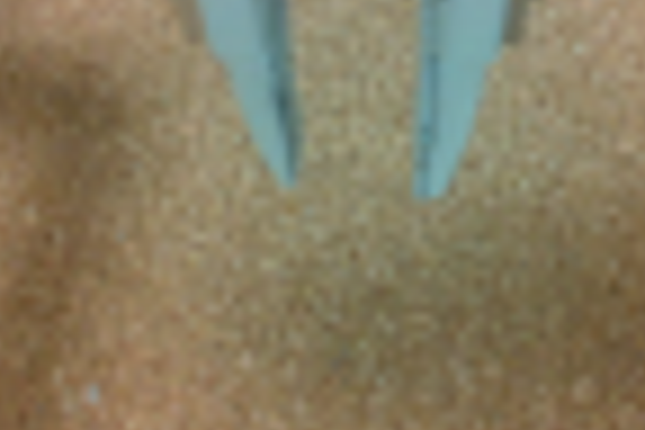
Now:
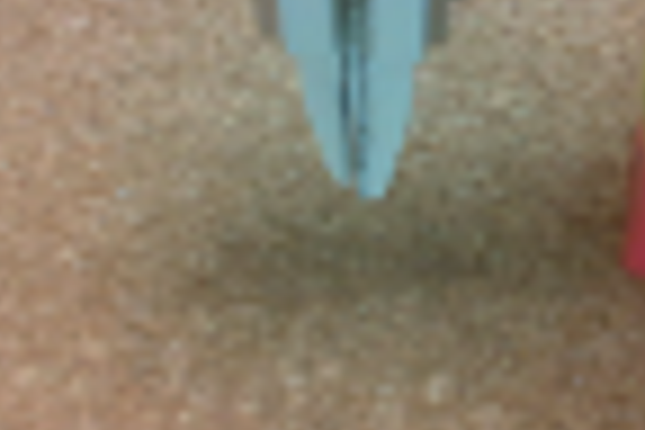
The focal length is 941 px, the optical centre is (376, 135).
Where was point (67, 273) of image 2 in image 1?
[266, 282]
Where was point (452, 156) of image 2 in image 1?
[586, 193]
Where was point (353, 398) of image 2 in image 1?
[511, 396]
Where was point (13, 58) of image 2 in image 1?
[205, 95]
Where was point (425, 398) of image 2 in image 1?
[571, 399]
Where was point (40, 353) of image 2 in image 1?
[249, 348]
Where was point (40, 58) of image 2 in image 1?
[228, 96]
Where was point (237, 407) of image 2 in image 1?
[414, 399]
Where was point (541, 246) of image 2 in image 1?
out of view
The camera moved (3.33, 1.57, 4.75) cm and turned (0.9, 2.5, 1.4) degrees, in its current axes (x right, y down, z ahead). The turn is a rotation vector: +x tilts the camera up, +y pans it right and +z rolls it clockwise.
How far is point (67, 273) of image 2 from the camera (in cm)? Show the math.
Same point in image 1: (266, 282)
Lens distortion: small
Without the rotation = (266, 282) rotated by (-0.9, -2.5, -1.4) degrees = (228, 301)
Parallax in x = 228 - 67 = 161 px
Pixels from centre = 228 - 376 = -148 px
Depth = (focal length * move right - pixels from centre * move ahead) / parallax = (941 * 3.33 - (-148) * 4.75) / 161 = (3133.53 - (-703)) / 161 = 3836.53 / 161 = 23.8 cm
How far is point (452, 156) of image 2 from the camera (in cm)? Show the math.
Same point in image 1: (586, 193)
Lens distortion: small
Without the rotation = (586, 193) rotated by (-0.9, -2.5, -1.4) degrees = (545, 203)
Parallax in x = 545 - 452 = 93 px
Pixels from centre = 545 - 376 = 169 px
Depth = (focal length * move right - pixels from centre * move ahead) / parallax = (941 * 3.33 - 169 * 4.75) / 93 = (3133.53 - 802.75) / 93 = 2330.78 / 93 = 25.1 cm
